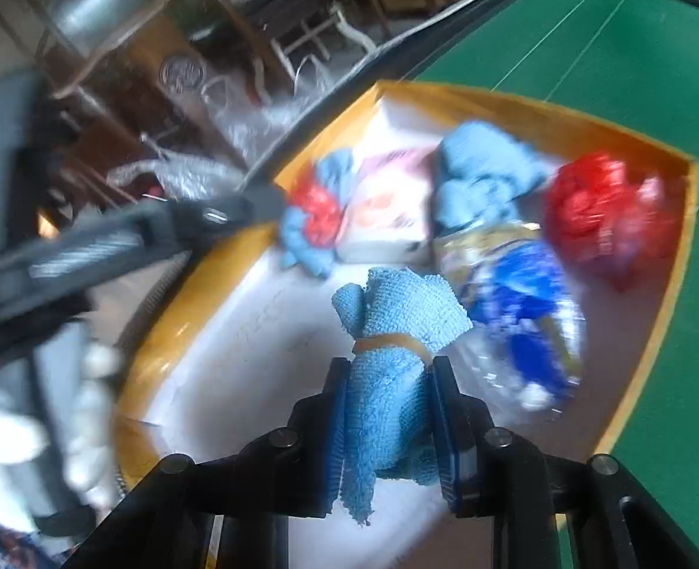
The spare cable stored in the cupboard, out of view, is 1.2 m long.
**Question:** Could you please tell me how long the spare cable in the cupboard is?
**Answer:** The spare cable in the cupboard is 1.2 m long.

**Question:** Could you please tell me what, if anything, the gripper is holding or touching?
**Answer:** A rolled blue cloth with a band

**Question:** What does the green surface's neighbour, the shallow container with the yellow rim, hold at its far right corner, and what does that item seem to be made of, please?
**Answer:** A red bundle, seemingly thin plastic

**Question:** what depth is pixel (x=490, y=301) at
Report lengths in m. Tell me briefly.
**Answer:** Estimated at 0.129 m.

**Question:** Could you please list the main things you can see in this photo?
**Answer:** A black gripper, blue cloth bundles, a pink and white packet, a clear wrapper with blue contents, and a red plastic bundle are in view, along with a shallow yellow-rimmed tray on a green surface.

